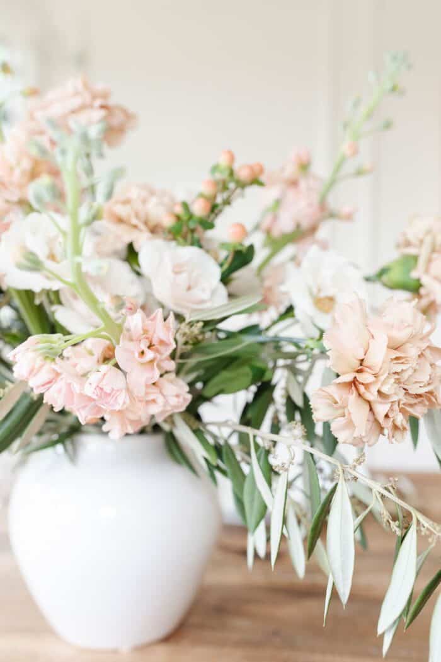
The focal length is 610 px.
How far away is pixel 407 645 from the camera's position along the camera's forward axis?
652 mm

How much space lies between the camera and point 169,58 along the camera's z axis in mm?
1891

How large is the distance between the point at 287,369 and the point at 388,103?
149 centimetres

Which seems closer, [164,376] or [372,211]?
[164,376]

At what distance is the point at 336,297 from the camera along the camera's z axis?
563 mm

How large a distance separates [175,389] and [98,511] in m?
0.19

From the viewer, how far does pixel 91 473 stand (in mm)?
618

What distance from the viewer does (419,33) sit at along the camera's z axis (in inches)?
71.6

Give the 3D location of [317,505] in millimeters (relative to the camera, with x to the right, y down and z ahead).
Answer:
(75, 136, 479)

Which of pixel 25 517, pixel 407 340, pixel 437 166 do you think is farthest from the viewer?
pixel 437 166

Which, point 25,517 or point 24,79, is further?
point 24,79

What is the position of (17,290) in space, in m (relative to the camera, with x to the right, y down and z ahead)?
(-0.20, -0.04, 0.60)

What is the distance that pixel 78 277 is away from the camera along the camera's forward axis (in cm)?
44

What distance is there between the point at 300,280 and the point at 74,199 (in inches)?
9.0

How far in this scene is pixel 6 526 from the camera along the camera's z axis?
1.00m

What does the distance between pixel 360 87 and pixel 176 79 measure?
563 mm

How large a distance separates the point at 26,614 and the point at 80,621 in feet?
0.42

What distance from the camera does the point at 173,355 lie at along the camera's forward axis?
576mm

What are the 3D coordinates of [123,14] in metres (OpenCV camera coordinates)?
(-0.30, -0.98, 1.89)

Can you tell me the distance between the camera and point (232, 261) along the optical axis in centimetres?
61

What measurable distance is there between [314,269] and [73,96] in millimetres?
306

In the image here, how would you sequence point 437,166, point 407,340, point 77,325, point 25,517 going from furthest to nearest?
point 437,166
point 25,517
point 77,325
point 407,340

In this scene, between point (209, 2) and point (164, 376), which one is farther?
point (209, 2)
